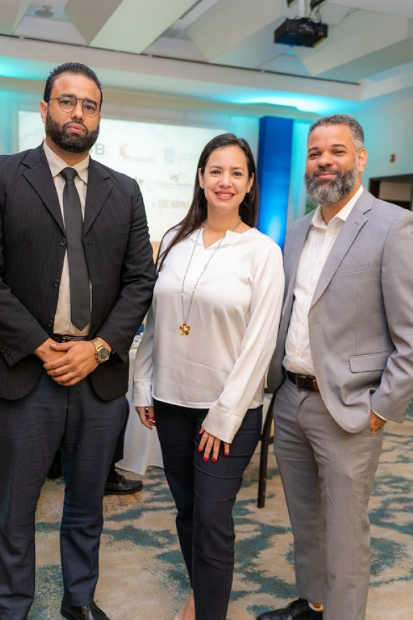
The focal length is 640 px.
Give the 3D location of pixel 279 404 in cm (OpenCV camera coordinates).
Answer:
(25, 32, 218)

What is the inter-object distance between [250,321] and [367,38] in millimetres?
7720

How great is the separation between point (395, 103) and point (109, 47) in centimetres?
494

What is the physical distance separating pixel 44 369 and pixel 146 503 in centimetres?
163

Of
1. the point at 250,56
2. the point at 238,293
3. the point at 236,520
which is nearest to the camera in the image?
the point at 238,293

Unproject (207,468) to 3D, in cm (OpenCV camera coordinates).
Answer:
(0, 49, 196)

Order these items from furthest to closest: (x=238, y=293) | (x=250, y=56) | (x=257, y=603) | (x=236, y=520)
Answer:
1. (x=250, y=56)
2. (x=236, y=520)
3. (x=257, y=603)
4. (x=238, y=293)

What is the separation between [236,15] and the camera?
8.35m

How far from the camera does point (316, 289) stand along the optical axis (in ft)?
6.46

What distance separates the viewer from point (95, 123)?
2045mm

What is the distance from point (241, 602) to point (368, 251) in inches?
59.0

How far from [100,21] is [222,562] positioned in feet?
25.2

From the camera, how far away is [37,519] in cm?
308

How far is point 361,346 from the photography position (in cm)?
193

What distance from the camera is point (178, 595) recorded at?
2.51 meters

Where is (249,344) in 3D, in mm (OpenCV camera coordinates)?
(127, 105, 1918)

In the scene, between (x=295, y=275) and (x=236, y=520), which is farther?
(x=236, y=520)

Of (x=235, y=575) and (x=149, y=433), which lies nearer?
(x=235, y=575)

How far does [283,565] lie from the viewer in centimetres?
281

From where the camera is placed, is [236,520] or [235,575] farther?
[236,520]

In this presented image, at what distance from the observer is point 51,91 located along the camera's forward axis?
2.00 meters

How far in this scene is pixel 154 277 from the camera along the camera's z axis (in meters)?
2.20

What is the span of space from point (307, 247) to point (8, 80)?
966cm
